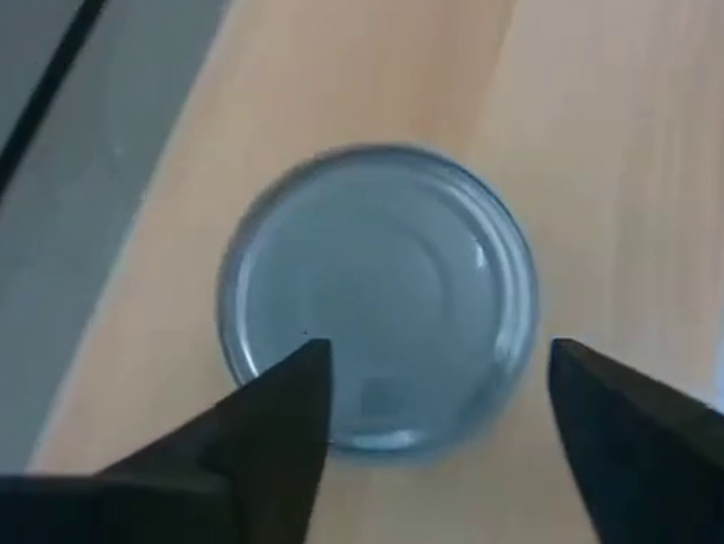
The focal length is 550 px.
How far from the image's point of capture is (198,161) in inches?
7.58

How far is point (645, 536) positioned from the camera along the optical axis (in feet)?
0.235

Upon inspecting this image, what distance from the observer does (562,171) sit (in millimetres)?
178

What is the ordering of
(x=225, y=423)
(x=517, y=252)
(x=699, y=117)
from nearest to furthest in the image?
(x=225, y=423)
(x=517, y=252)
(x=699, y=117)

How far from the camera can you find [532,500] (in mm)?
155

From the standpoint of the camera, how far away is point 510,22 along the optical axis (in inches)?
7.60

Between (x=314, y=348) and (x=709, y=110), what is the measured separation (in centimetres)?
15.9

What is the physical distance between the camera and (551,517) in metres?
0.153

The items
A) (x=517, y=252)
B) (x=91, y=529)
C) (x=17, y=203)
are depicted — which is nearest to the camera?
(x=91, y=529)

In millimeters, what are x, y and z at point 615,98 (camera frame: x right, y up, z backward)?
(87, 59, -181)

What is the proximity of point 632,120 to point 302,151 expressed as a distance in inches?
4.41

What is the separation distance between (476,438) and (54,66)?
4.693ft

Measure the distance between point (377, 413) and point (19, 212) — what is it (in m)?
1.334

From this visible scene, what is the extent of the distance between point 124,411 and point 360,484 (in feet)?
0.259

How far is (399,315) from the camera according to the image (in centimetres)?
12.8

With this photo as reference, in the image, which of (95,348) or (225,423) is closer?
(225,423)

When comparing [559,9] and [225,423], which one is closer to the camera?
[225,423]

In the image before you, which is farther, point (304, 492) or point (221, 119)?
point (221, 119)

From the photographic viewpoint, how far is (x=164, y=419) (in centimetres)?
17.6

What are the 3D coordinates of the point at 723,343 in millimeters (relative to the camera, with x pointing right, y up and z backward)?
(111, -22, -161)

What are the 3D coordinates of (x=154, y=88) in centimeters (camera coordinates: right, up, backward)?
(-45.7, 40.5, -122.6)

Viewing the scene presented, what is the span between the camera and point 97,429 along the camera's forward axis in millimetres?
177
